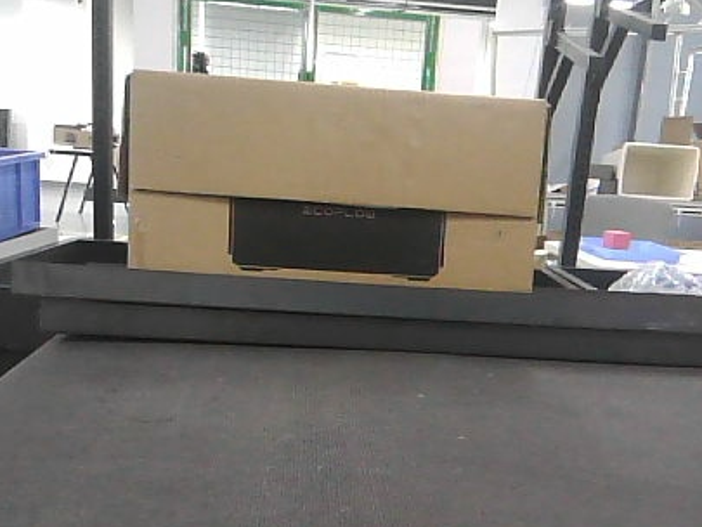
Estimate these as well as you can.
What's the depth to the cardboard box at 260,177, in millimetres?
929
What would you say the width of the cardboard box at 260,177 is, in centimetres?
20.6
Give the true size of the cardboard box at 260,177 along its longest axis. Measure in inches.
17.5
